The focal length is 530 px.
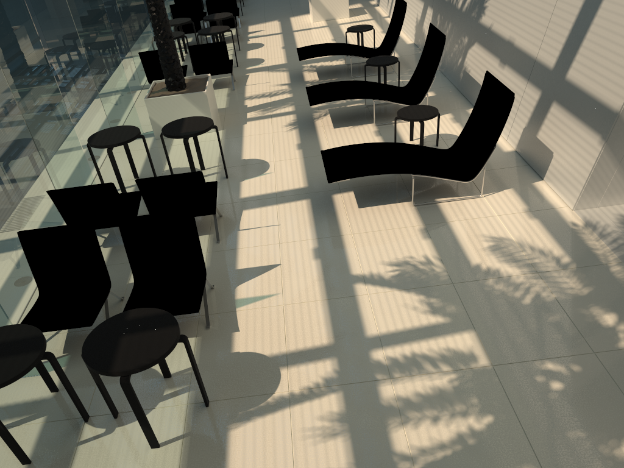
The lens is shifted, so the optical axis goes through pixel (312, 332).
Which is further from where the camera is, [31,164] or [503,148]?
[503,148]

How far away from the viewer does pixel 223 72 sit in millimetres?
10330

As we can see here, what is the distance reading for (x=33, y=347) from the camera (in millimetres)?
3768

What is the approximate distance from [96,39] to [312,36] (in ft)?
22.3

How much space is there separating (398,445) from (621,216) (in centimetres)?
392

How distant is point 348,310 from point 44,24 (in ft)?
18.5

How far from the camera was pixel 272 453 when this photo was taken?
12.5ft

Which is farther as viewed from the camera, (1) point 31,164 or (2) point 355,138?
(2) point 355,138

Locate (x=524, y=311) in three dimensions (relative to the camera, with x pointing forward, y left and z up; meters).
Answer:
(4.71, -1.88, 0.19)

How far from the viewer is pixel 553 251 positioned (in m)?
5.34

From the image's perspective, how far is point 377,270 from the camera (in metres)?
5.40

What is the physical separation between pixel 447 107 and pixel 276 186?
3.54 m

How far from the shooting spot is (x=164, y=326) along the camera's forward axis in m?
3.80

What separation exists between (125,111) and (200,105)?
1.27 meters

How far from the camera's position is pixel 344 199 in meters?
6.60

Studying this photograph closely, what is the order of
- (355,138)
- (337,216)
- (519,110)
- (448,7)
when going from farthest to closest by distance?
1. (448,7)
2. (355,138)
3. (519,110)
4. (337,216)

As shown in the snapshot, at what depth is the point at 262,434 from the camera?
3958 mm

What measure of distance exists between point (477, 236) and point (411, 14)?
8909mm

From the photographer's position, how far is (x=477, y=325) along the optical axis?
4628mm

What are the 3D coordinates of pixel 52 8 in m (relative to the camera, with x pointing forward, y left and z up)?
(7.13, 3.48, 4.35)

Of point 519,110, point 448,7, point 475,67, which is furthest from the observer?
point 448,7

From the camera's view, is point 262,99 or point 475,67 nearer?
point 475,67

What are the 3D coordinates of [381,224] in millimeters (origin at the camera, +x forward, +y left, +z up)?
(6067, -790, 1237)
